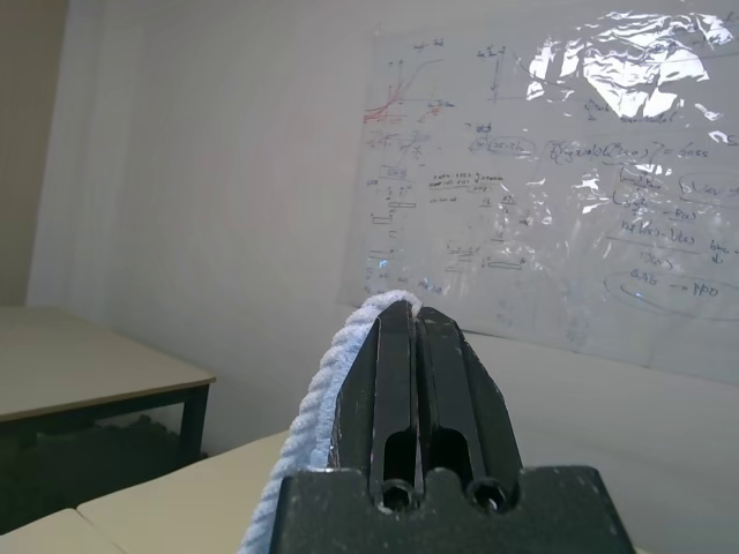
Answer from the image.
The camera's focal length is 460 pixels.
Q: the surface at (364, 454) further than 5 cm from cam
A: Yep
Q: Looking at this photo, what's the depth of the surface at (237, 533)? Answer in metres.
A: Approximately 0.670 m
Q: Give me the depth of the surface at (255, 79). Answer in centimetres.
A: Approximately 188.7 cm
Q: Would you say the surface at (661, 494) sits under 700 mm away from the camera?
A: Nope
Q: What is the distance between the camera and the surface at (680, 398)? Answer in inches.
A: Approximately 44.8 in
